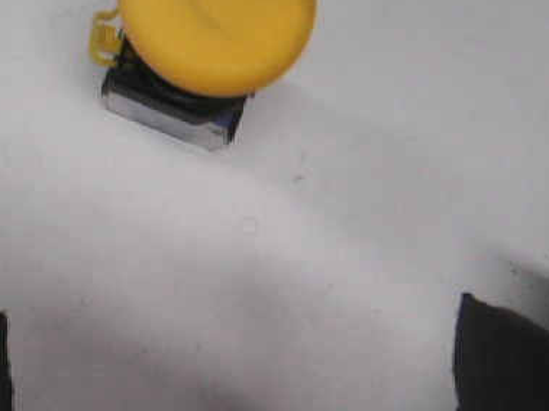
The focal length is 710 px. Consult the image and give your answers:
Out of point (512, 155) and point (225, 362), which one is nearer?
point (225, 362)

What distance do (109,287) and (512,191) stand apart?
12.6 centimetres

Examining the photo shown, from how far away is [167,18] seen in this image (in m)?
0.130

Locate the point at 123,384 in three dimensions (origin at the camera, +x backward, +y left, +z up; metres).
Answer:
(-0.193, 0.041, -0.049)

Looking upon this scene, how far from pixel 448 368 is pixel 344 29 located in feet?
0.349

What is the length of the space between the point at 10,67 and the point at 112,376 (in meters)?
0.090

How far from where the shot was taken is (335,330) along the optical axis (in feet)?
0.683

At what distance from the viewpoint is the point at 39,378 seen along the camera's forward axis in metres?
0.188

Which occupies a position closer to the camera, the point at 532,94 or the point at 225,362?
the point at 225,362

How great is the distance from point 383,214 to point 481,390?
0.111 metres

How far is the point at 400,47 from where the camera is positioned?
0.729 feet

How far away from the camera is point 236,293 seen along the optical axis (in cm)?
20.2

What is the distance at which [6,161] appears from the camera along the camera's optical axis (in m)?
0.191

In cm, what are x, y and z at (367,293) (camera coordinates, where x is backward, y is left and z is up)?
(-21.1, -2.7, -2.6)

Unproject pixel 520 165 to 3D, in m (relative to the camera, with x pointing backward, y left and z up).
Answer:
(-0.227, -0.077, 0.012)

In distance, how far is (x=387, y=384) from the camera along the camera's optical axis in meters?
0.210

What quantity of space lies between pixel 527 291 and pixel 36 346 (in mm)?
145

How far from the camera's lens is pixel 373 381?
209mm

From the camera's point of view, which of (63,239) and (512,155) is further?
(512,155)

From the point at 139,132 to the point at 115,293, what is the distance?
46 millimetres

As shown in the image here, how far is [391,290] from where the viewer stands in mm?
213
